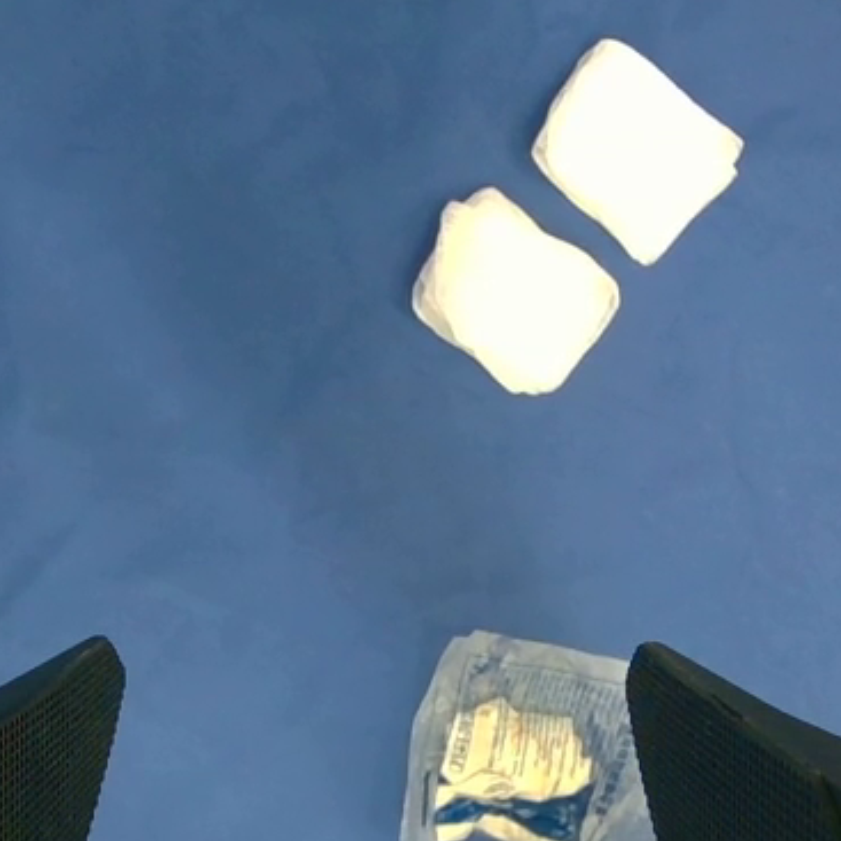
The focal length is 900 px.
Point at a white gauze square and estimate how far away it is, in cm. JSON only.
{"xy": [626, 145], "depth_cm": 32.0}
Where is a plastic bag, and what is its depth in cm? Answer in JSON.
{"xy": [525, 764], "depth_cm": 39.0}
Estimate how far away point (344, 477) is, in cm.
36.0
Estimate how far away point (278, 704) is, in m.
0.385
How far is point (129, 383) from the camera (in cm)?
34.2
